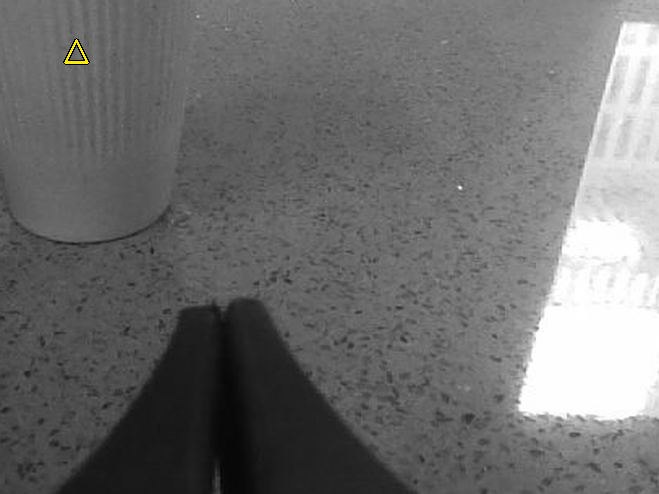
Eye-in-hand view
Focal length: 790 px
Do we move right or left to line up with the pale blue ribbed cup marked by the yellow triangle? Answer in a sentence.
To bring the tool in line with the pale blue ribbed cup marked by the yellow triangle, nudge it left.
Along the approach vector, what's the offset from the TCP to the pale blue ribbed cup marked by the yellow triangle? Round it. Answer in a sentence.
The approach-axis offset between the TCP and the pale blue ribbed cup marked by the yellow triangle is 5 inches.
